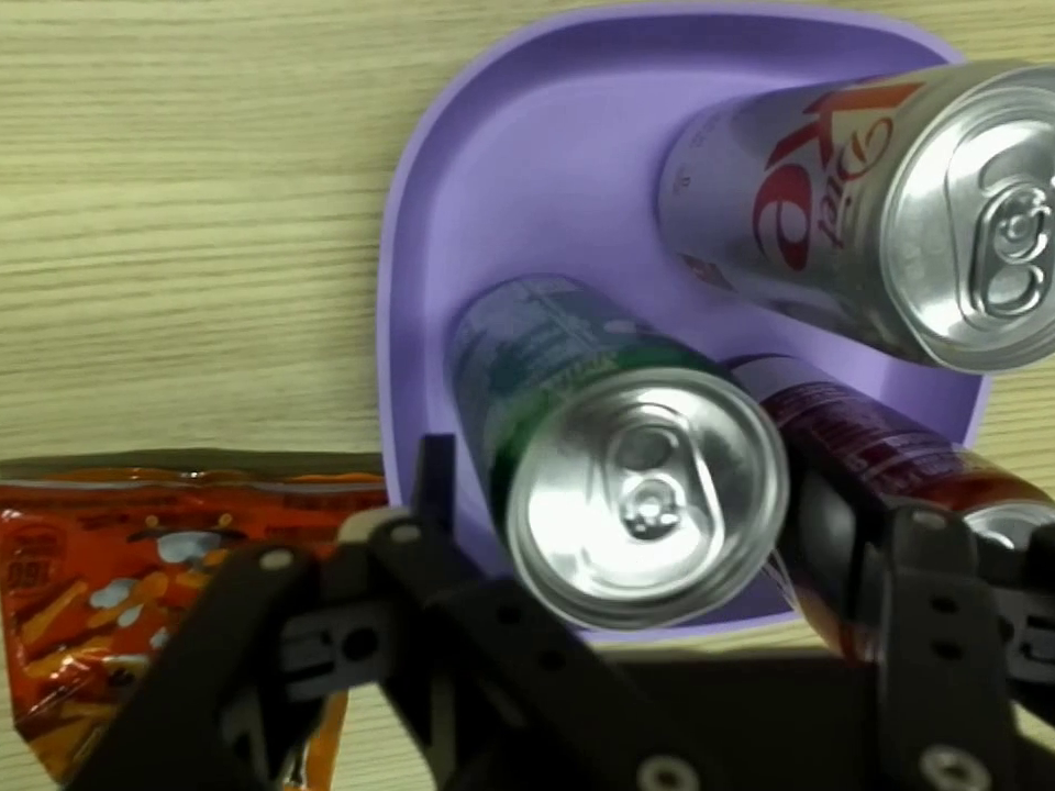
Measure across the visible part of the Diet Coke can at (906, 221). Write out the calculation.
Actual size ≈ 5.3 cm
Edges: (906, 74), (906, 359)
Size in the image = 359 − 74 = 285 px
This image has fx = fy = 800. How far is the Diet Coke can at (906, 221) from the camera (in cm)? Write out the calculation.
Depth = focal length × actual size / size in the image = 800 × 5.3 / 285 = 14.9 cm
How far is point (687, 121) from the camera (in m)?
0.231
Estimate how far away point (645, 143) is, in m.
0.231
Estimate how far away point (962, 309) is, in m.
0.146
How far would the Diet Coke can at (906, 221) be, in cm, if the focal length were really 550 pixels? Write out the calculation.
Depth = focal length × actual size / size in the image = 550 × 5.3 / 285 = 10.2 cm
